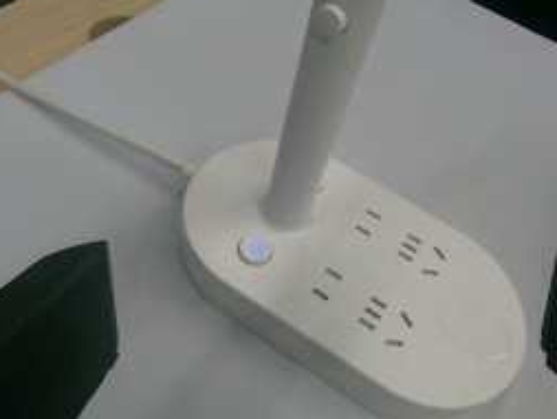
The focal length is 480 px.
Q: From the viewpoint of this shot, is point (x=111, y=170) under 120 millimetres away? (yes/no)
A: No
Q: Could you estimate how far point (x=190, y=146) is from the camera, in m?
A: In camera coordinates, point (x=190, y=146) has a depth of 0.295 metres.
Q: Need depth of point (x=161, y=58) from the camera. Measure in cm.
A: Point (x=161, y=58) is at a depth of 33.7 centimetres.
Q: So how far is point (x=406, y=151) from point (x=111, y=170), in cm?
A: The distance from point (x=406, y=151) to point (x=111, y=170) is 18.8 centimetres.
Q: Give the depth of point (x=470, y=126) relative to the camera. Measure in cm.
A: The depth of point (x=470, y=126) is 34.7 centimetres.
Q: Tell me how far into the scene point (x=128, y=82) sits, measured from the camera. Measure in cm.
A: The range from the camera to point (x=128, y=82) is 31.8 centimetres.
